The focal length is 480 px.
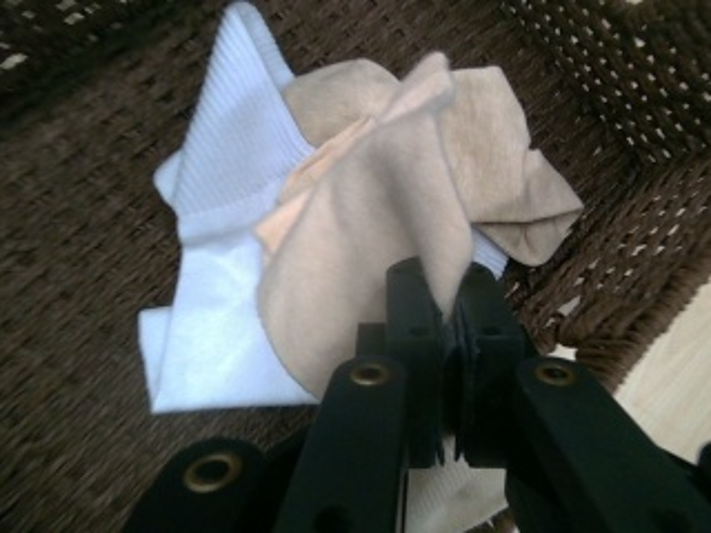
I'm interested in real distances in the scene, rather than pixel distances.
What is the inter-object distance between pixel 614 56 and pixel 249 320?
239mm

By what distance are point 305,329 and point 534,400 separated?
0.085 m

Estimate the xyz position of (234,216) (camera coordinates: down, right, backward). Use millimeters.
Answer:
(-24, -56, -231)

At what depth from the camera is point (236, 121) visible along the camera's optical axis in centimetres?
22.4

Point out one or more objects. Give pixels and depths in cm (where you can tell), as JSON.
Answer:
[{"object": "beige cloth", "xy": [396, 209]}, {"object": "white ribbed cloth", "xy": [218, 243], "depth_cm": 23.4}]

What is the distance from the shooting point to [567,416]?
61 millimetres

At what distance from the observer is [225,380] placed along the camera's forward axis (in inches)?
8.90

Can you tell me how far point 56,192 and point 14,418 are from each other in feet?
0.336

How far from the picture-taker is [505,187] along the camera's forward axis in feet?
0.816

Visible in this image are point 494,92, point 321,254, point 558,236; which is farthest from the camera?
point 558,236

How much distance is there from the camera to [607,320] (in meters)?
0.188

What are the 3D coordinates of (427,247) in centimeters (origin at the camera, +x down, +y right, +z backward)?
(-0.4, 1.6, -10.5)

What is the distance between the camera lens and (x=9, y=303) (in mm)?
224

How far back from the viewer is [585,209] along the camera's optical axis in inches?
11.34

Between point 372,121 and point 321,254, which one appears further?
point 372,121

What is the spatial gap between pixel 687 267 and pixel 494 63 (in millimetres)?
170

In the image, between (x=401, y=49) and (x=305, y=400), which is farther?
(x=401, y=49)

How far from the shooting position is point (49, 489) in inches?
8.62
